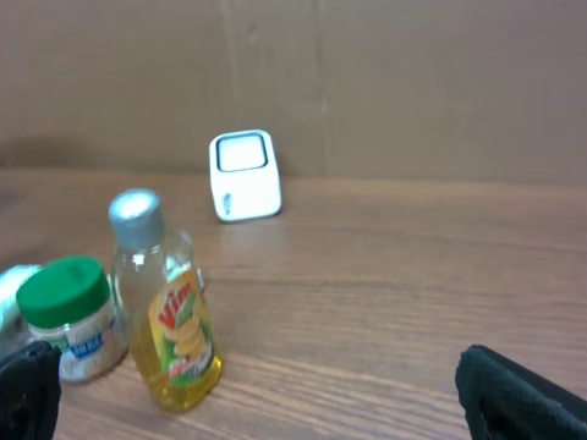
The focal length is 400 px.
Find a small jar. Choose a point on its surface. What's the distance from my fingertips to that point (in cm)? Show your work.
Where the fingertips would meet: pixel (268, 363), depth ≈ 9.5 cm
Small jar: pixel (67, 311), depth ≈ 29.7 cm
Forward = object depth − fingertip depth = 29.7 − 9.5 = 20.2 cm
Right of the fingertips ≈ -15.1 cm
Down from the fingertips ≈ 3.5 cm
Total distance = √(forward² + right² + down²) = √(20.2² + (-15.1)² + 3.5²) = 25.5 cm
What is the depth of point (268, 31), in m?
0.565
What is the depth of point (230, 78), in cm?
62.1
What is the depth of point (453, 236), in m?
0.454
